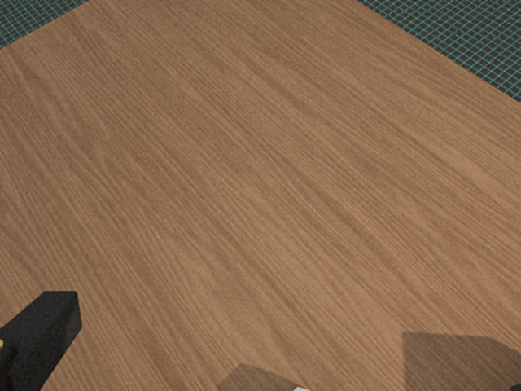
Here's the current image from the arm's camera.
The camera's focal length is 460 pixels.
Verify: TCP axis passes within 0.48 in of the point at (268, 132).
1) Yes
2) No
2

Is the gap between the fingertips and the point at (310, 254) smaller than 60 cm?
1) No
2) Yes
2

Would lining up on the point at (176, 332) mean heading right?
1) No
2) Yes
1

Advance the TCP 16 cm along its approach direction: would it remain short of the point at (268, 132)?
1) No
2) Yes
2

